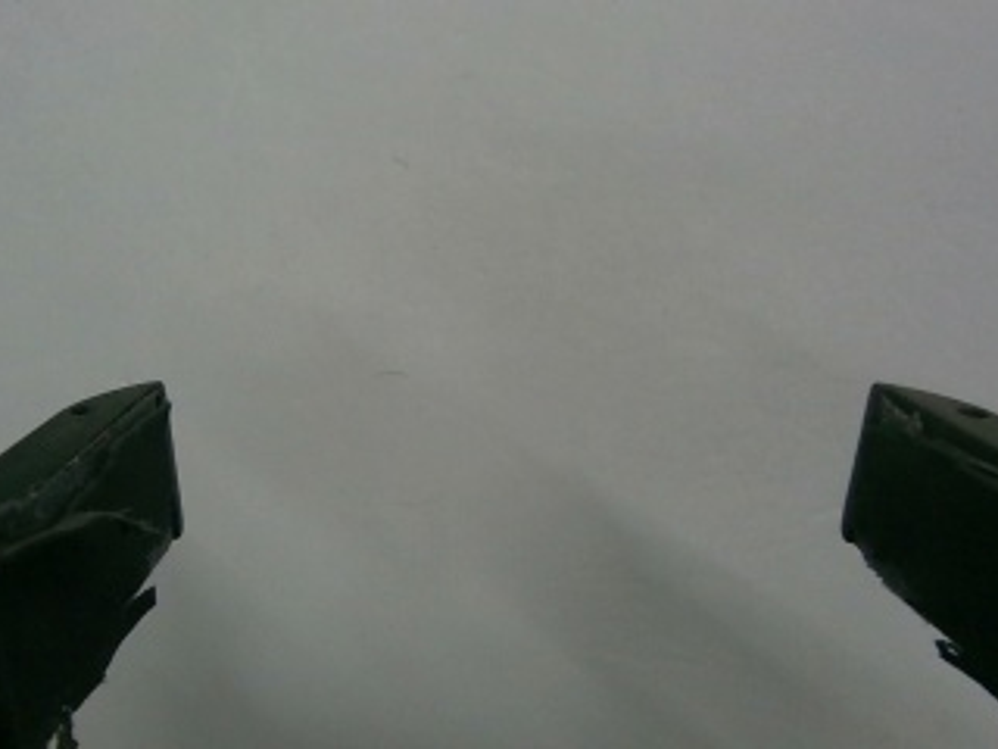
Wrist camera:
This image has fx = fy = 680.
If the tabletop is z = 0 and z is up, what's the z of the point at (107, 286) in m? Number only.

0.000

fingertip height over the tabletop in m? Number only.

0.040

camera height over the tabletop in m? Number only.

0.146

